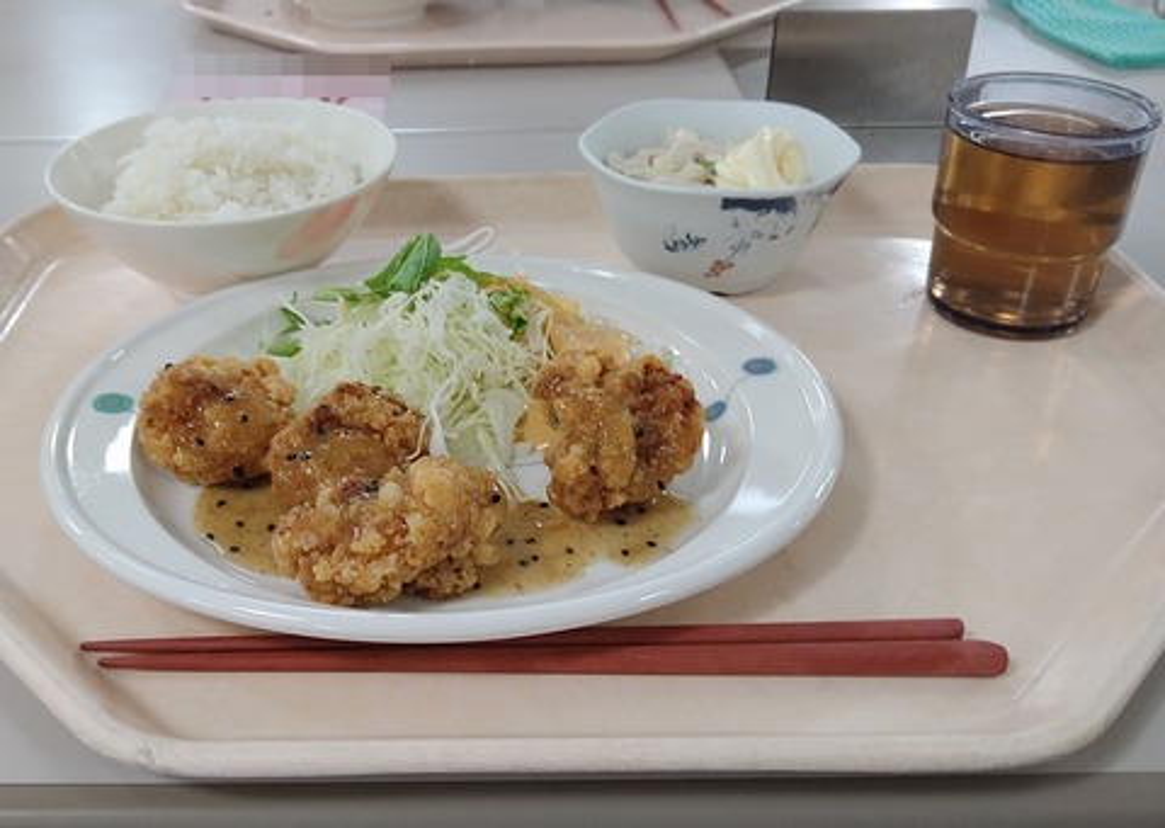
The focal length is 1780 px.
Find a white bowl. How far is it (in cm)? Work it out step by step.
Location: (224, 236)
Opposite edges: (69, 214), (384, 180)
Size in the image = √((384 − 69)² + (214 − 180)²) = 317 px
Actual size ≈ 10.9 cm
Depth = focal length × actual size ÷ size in the image = 1780 × 10.9 ÷ 317 = 61.2 cm
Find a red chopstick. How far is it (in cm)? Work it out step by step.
Location: (598, 649)
Opposite edges: (88, 649), (998, 649)
Size in the image = 998 − 88 = 910 px
Actual size ≈ 23.9 cm
Depth = focal length × actual size ÷ size in the image = 1780 × 23.9 ÷ 910 = 46.7 cm
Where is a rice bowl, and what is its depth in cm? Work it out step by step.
Location: (222, 195)
Opposite edges: (61, 205), (389, 171)
Size in the image = √((389 − 61)² + (205 − 171)²) = 330 px
Actual size ≈ 11.5 cm
Depth = focal length × actual size ÷ size in the image = 1780 × 11.5 ÷ 330 = 62.0 cm
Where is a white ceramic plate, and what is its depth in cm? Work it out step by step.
Location: (726, 481)
Opposite edges: (49, 489), (836, 445)
Size in the image = √((836 − 49)² + (489 − 445)²) = 788 px
Actual size ≈ 23.1 cm
Depth = focal length × actual size ÷ size in the image = 1780 × 23.1 ÷ 788 = 52.2 cm
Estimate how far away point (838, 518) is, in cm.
52.0
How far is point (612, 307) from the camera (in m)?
0.608
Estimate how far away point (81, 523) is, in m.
0.488
